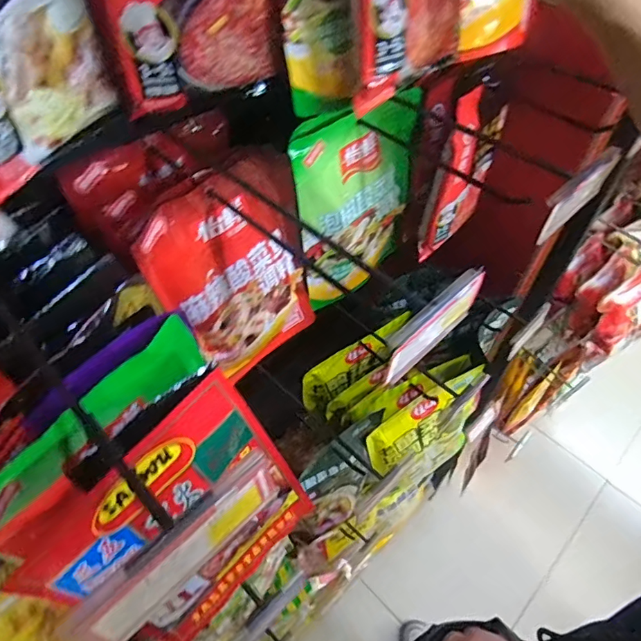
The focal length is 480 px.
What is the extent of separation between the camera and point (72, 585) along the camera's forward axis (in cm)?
28.7

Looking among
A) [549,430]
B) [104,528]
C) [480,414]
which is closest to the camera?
[104,528]

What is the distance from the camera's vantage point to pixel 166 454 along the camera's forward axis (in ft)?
0.992

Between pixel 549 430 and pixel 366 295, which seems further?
pixel 549 430

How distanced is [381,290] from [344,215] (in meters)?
0.296

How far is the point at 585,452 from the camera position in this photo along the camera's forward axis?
1.634 meters

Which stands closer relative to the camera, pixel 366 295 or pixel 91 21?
pixel 91 21

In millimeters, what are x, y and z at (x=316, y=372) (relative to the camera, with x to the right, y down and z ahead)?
(-6, 79, 725)

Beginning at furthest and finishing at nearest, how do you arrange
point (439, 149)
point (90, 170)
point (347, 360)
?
point (347, 360), point (439, 149), point (90, 170)

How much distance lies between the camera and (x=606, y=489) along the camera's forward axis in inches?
59.70

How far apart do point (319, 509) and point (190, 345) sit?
0.463m

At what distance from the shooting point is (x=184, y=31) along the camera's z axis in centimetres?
36.0

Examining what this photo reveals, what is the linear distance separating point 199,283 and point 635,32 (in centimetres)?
38.7

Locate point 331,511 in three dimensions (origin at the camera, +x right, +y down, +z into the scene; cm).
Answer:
(1.7, 29.6, 73.9)

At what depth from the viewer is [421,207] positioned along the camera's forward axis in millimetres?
650

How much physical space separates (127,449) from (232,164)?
0.936 feet

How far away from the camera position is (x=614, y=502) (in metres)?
1.484

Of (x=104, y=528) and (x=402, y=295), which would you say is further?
(x=402, y=295)

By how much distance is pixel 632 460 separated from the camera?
155.3 centimetres

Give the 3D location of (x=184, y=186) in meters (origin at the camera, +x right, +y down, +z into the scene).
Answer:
(-0.121, -0.119, 0.424)

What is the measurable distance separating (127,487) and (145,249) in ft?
0.661

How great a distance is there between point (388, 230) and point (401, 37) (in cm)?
29.4

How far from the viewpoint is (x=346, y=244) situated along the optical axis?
23.60 inches
